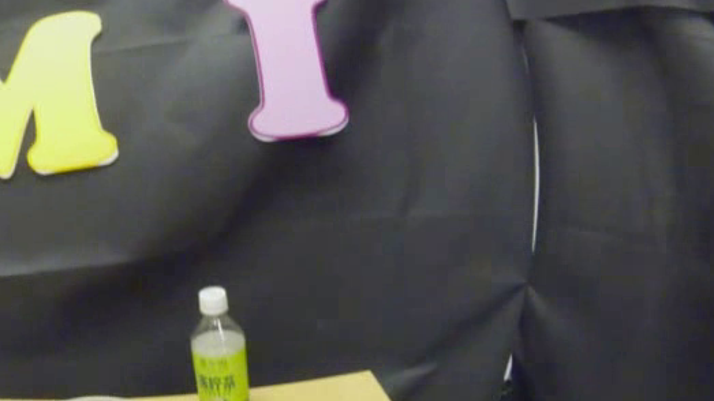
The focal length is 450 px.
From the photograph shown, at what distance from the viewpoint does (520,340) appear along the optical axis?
83.7cm

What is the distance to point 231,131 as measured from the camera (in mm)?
638

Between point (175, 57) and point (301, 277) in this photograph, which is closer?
point (175, 57)

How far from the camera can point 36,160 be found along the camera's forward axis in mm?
537

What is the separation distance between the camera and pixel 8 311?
20.37 inches

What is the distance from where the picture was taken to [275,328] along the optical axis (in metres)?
0.703

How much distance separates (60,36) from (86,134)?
0.644 ft

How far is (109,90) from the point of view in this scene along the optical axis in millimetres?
575

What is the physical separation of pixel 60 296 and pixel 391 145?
0.606 meters

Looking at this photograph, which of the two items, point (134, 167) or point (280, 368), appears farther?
point (280, 368)

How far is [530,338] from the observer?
2.670ft

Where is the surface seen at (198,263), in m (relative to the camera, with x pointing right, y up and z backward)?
(-0.242, -0.111, -0.643)

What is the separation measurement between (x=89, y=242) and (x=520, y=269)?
2.585ft

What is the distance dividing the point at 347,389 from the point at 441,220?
0.367 m

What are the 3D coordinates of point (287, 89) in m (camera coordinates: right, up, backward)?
(-0.098, 0.198, -0.671)

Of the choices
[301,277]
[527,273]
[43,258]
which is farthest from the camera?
[527,273]

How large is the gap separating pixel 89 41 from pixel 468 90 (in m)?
0.639

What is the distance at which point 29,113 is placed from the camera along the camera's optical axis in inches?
20.70

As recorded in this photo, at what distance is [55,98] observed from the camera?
1.776ft

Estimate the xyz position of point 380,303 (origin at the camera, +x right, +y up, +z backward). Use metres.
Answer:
(0.048, -0.200, -0.764)

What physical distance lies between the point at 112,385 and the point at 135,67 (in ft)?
2.002

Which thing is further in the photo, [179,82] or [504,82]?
[504,82]

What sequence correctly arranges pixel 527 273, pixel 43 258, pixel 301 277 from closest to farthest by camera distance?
1. pixel 43 258
2. pixel 301 277
3. pixel 527 273
